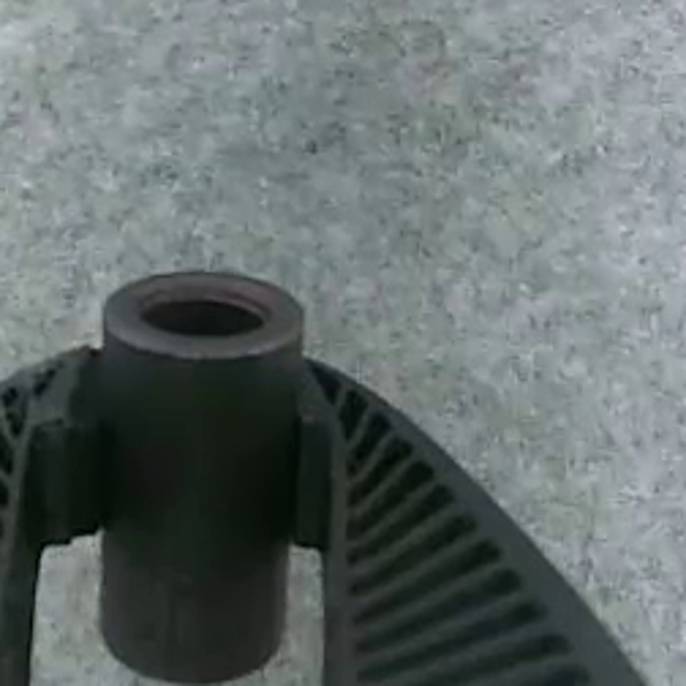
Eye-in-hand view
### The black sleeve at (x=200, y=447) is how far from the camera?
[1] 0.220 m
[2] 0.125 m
[2] 0.125 m

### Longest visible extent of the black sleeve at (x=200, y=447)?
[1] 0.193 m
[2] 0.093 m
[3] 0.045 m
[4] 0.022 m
[3] 0.045 m

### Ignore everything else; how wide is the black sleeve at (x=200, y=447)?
0.020 m

